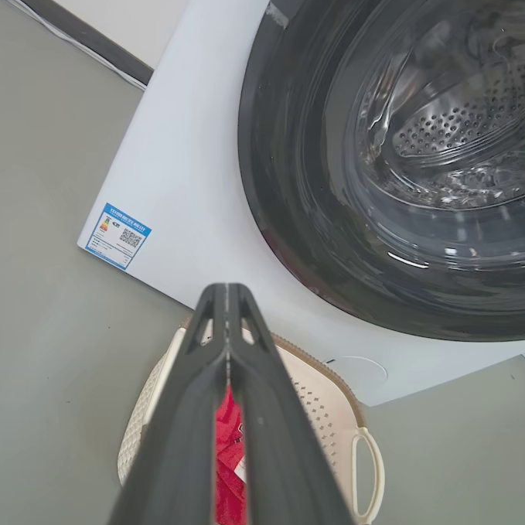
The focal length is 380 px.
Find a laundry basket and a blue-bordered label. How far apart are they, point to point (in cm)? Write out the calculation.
Laundry basket: at (328, 401), depth: about 54.0 cm
Blue-bordered label: at (119, 235), depth: about 52.6 cm
Difference across the image: about 38.3 cm
Depth difference = 54.0 - 52.6 = 1.4 cm
Distance = sqrt(difference across the image^2 + depth difference^2) = sqrt(38.3^2 + 1.4^2) = 38.3 cm
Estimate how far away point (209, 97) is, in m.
0.368
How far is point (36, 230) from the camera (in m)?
0.570
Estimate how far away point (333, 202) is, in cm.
40.9
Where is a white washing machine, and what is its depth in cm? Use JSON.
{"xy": [424, 154], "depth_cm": 39.9}
